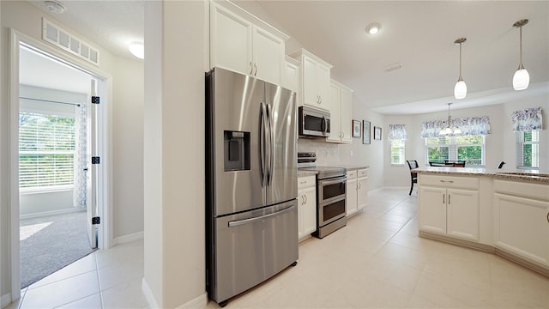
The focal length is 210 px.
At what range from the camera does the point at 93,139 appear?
2.65 metres

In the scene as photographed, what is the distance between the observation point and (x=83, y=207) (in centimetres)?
451

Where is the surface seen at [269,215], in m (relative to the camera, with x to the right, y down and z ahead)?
(-0.04, 0.53, 1.86)

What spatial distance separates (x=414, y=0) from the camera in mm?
2629

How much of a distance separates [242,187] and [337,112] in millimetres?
2784

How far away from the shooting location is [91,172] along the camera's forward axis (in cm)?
268

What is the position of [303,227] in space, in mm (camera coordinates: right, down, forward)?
(344, 868, 2539)

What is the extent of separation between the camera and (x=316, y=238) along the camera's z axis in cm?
284

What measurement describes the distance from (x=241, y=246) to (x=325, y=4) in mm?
3078

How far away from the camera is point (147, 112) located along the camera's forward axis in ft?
5.43

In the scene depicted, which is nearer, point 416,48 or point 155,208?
point 155,208

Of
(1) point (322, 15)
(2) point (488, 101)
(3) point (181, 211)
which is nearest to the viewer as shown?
(3) point (181, 211)

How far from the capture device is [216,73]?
1.56 metres

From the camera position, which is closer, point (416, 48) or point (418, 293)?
point (418, 293)

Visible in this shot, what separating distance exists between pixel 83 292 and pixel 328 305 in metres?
2.01

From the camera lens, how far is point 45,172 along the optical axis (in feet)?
13.8

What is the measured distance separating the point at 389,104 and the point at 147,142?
5.87m

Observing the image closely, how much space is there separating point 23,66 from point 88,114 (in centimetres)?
158

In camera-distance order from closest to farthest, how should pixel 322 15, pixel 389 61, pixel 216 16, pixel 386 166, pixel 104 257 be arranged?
pixel 216 16
pixel 104 257
pixel 322 15
pixel 389 61
pixel 386 166

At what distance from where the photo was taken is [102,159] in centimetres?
264

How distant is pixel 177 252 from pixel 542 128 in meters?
7.66

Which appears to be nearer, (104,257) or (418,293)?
(418,293)

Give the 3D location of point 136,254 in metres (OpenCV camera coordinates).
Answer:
(-1.59, 1.15, 2.45)
